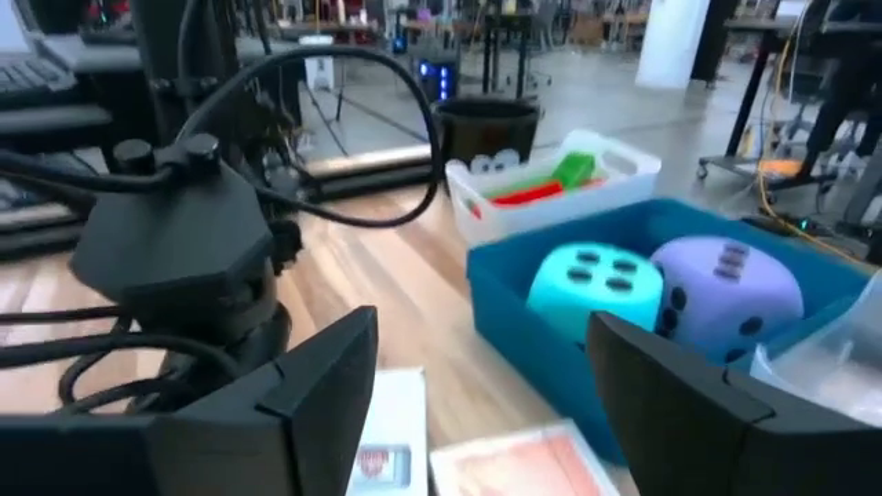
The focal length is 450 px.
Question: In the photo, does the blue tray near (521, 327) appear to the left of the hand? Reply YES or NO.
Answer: NO

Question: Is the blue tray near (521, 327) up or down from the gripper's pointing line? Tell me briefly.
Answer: The gripper should go down.

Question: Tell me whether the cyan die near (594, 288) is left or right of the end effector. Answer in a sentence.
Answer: The cyan die near (594, 288) is positioned to the gripper's right.

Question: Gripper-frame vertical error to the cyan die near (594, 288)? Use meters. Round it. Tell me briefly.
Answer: Shift 0.07 meters down.

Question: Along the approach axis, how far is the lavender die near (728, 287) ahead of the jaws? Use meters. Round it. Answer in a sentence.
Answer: The forward offset of the lavender die near (728, 287) from the gripper's fingertips along the tool axis is 0.17 meters.

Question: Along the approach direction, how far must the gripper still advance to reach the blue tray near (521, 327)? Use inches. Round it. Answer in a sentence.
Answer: Along the gripper's pointing direction, the blue tray near (521, 327) lies ahead of the fingertips by 7 inches.

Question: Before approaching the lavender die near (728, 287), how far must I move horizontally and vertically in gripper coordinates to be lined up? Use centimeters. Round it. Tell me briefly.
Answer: You'd move 18 centimeters to the right and 7 centimeters down.

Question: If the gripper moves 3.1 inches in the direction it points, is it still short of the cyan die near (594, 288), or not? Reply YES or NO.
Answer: YES

